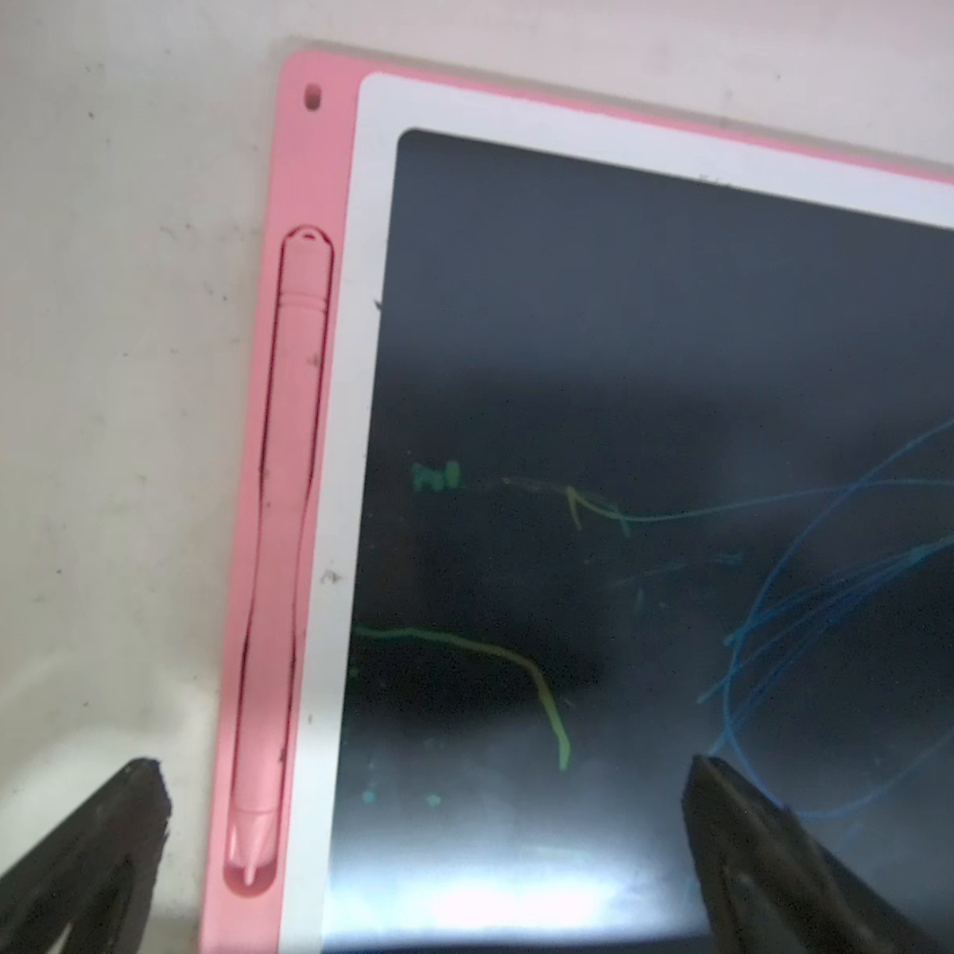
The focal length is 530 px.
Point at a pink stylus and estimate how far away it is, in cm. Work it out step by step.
Position in the image: (277, 618)
Edge pixels: (251, 889), (311, 227)
Size in pixels = sqrt((311 - 251)^2 + (889 - 227)^2) = 665 px
Actual size: about 12.2 cm
Depth = focal length * actual size / size in pixels = 530 * 12.2 / 665 = 9.7 cm
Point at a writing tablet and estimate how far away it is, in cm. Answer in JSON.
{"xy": [733, 471], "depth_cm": 10.9}
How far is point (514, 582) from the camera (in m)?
0.109
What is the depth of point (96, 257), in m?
0.103
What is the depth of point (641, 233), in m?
0.104
